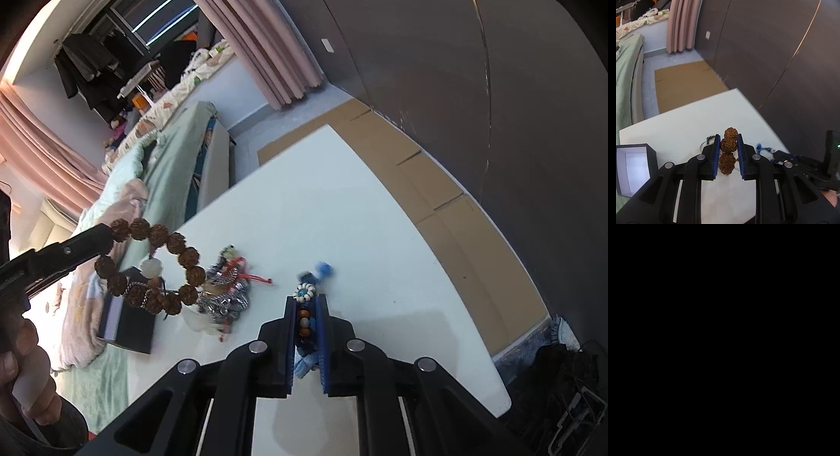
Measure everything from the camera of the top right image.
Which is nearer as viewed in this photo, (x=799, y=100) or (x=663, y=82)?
(x=799, y=100)

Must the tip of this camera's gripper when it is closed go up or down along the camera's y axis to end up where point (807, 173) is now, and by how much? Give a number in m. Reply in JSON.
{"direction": "down", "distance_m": 0.068}

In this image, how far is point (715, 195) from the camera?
0.187 metres

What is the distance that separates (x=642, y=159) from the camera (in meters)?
0.176

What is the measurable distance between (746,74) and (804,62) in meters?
0.480

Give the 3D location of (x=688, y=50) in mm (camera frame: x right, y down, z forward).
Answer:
(-629, -987, 1419)

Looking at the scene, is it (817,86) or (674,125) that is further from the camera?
(817,86)

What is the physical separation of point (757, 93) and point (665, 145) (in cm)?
72.2

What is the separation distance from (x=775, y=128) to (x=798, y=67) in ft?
1.561

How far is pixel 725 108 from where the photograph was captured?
338 millimetres

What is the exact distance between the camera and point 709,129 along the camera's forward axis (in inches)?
11.15

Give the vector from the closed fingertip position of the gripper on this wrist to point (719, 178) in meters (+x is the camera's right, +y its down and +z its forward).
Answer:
(-0.020, 0.124, 0.083)

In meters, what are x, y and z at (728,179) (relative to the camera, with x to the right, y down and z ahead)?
(0.001, 0.162, 0.217)

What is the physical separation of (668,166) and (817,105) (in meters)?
0.659

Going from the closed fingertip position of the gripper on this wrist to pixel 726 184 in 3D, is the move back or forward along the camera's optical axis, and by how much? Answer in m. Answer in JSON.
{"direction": "forward", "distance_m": 0.078}

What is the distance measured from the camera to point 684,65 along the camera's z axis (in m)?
1.159

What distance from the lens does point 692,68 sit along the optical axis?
1.149 meters

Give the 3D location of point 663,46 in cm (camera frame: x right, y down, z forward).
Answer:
(-98.1, -98.9, 116.6)

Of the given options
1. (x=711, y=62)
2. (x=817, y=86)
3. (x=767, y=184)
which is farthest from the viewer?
(x=711, y=62)

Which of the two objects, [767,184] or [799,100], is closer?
[767,184]

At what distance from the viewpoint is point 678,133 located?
0.830ft

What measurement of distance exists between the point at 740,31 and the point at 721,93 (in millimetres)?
668

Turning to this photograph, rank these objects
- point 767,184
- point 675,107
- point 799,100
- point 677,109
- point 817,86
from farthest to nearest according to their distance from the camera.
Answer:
point 675,107 > point 799,100 > point 817,86 > point 677,109 > point 767,184

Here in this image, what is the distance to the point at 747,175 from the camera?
0.209 feet

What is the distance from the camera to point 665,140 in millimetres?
230

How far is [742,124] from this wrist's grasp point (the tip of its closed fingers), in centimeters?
19.2
